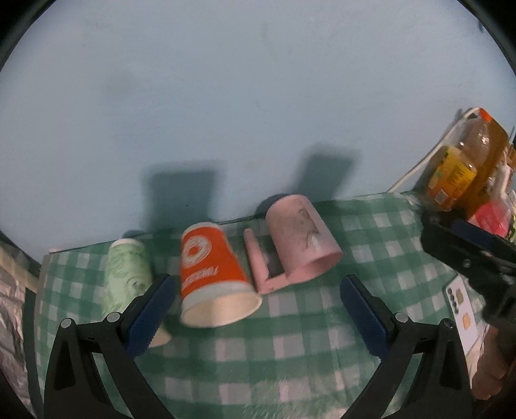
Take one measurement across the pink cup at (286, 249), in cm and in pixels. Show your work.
Actual span ≈ 10.1 cm
Opposite edges: (265, 216), (306, 280)
Apparent span = √((306 - 265)² + (280 - 216)²) = 76 px
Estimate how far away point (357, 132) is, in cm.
21.5
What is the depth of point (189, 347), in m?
0.195
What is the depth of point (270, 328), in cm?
21.4
